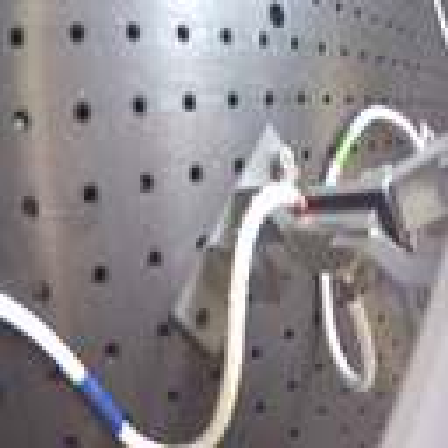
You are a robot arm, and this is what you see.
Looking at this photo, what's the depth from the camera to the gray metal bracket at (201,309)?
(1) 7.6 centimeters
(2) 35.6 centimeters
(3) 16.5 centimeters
3

